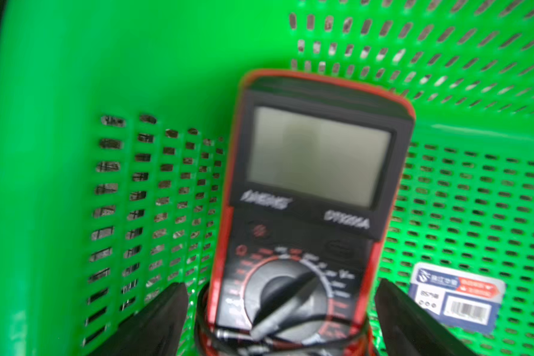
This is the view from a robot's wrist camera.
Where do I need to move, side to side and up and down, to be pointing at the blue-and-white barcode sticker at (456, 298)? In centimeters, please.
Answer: right 11 centimetres; down 3 centimetres
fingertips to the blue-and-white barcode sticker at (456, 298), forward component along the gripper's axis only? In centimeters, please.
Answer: approximately 2 centimetres
